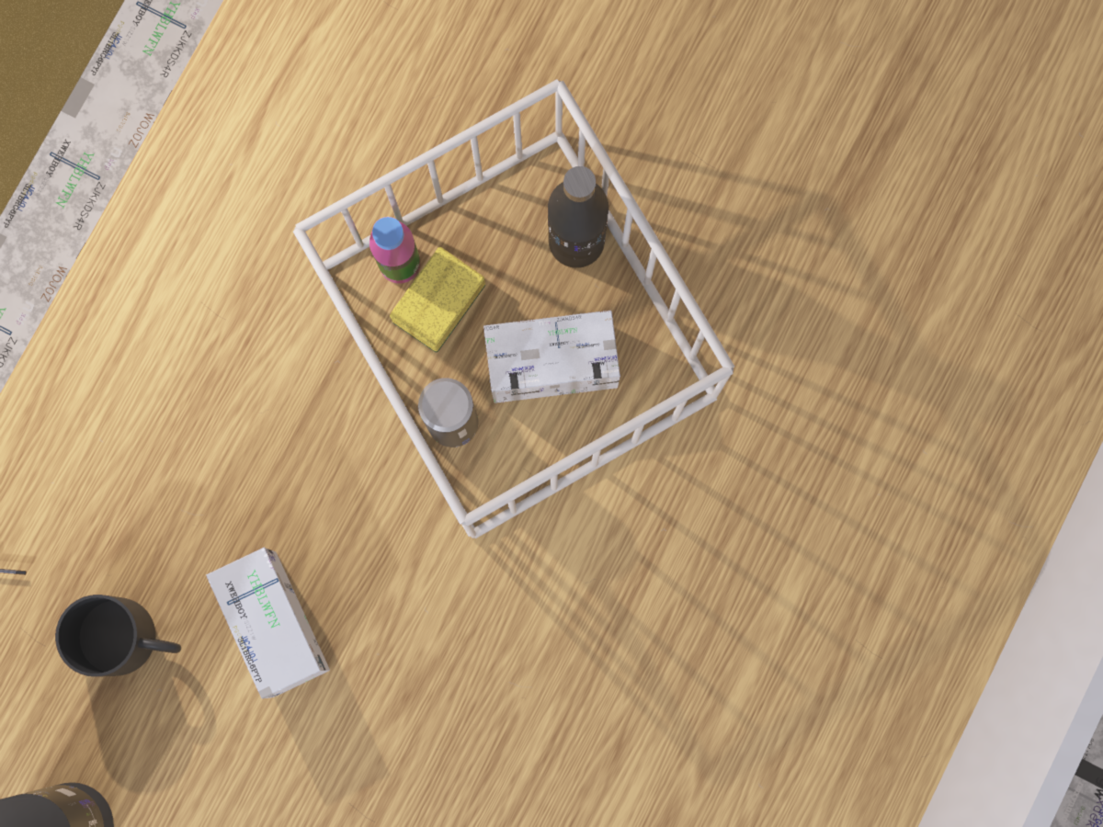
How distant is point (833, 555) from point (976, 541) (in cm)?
14.9

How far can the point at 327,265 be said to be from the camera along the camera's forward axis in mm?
1853

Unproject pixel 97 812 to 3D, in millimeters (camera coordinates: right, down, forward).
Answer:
(-447, 394, 1737)

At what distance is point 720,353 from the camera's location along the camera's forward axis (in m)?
1.668

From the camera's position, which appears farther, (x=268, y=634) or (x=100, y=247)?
(x=100, y=247)

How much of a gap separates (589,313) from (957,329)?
15.59 inches

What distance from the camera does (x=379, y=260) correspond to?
177.2cm

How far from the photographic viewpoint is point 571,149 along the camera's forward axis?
6.138 feet

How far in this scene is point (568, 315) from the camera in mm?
1777

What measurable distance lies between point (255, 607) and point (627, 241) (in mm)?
532

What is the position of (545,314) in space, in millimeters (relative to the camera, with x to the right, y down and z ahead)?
(-6, -104, 1857)

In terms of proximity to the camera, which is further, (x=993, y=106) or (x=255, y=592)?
(x=993, y=106)

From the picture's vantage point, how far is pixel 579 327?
1.775 metres

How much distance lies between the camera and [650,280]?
183.4cm

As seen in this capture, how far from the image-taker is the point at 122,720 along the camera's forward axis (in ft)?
5.903

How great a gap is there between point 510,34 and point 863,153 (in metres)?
0.400

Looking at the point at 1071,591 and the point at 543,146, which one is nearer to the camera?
the point at 1071,591
